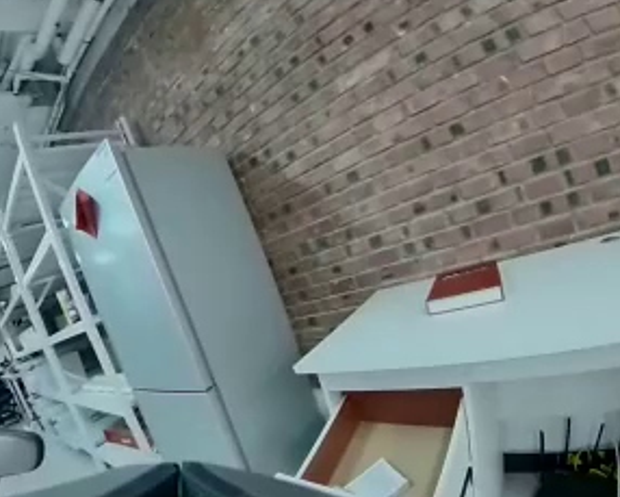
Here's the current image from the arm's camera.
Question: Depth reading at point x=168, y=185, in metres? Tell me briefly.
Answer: Looks like 1.03 m.

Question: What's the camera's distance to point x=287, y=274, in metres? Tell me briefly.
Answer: Roughly 1.42 m.

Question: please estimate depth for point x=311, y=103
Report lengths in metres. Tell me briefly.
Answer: 1.22 m or so.

